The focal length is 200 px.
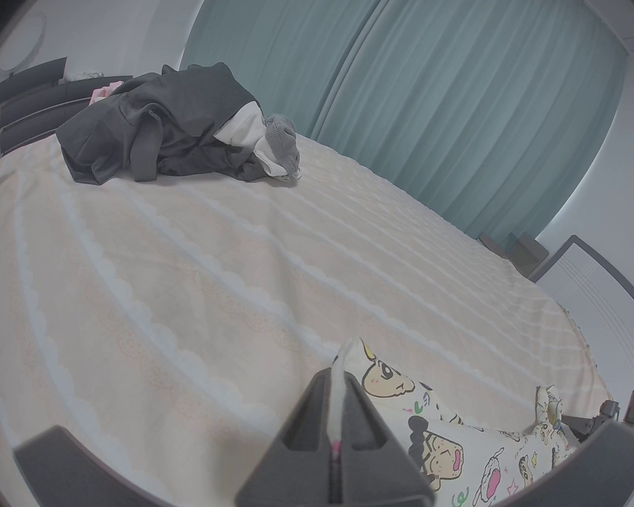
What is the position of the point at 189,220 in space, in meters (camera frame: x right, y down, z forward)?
(-0.148, -0.040, 0.212)

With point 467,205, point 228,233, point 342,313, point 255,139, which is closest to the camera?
point 342,313

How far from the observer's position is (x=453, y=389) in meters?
0.158

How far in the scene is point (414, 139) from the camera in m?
1.050

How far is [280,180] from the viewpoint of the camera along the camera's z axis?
394 mm

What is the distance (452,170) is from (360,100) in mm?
718

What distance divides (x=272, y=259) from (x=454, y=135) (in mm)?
1346

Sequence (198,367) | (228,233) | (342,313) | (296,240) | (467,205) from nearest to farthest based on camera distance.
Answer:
(198,367) → (342,313) → (228,233) → (296,240) → (467,205)

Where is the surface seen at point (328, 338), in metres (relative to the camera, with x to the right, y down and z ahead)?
(0.009, 0.074, 0.165)

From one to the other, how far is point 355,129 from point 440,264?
3.628 ft

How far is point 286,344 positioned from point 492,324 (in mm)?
421

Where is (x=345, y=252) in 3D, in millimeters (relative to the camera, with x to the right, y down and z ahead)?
(40, -1, 282)

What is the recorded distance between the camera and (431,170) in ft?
3.596

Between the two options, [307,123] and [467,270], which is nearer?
[467,270]

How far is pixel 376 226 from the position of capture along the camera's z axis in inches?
16.13

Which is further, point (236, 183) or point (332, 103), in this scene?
point (332, 103)

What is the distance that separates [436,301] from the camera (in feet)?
0.916

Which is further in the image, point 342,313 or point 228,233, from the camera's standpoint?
point 228,233

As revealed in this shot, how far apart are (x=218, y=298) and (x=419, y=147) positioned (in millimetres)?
1342

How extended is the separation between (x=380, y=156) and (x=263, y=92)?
955mm

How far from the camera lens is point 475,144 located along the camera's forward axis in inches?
35.93

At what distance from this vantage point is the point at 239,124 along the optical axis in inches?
11.25

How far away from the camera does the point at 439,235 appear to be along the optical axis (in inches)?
23.59
